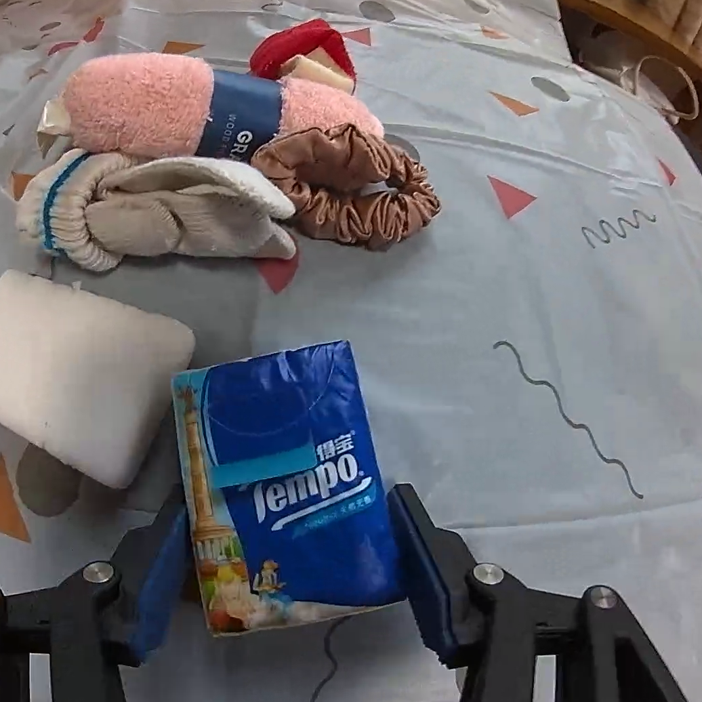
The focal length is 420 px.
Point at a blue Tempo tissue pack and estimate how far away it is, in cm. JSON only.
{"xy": [284, 470], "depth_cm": 10.1}
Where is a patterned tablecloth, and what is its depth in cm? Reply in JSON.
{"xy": [539, 287], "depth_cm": 15.0}
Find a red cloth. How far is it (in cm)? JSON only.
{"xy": [301, 43], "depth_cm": 15.4}
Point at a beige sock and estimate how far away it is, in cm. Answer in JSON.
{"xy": [159, 209], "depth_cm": 12.4}
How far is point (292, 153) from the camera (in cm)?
12.8
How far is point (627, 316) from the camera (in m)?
0.144
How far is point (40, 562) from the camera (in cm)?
12.0
